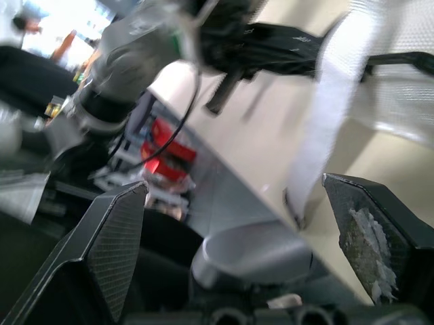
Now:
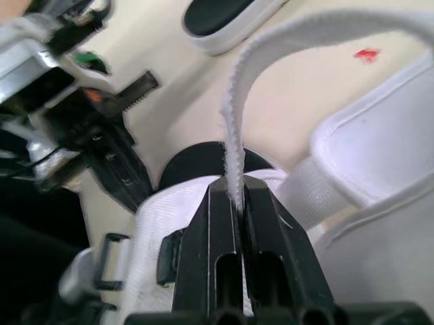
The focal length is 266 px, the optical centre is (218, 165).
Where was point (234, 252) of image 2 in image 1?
on the gripper
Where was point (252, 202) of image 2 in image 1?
on the gripper
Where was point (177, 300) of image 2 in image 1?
on the gripper
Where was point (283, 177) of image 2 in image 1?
out of view
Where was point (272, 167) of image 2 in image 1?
out of view
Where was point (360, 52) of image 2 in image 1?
out of view
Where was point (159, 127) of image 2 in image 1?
hidden
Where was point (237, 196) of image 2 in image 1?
moved
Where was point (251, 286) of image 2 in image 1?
on the gripper
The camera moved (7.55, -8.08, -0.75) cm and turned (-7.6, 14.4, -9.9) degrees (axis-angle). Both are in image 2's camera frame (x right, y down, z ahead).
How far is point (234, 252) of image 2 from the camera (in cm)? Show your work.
Match in image 1: it moves with the camera, so can't triangulate
Depth by eye ≈ 6.1 cm
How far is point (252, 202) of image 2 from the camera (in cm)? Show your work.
Match in image 1: it moves with the camera, so can't triangulate
Depth by eye ≈ 7.3 cm
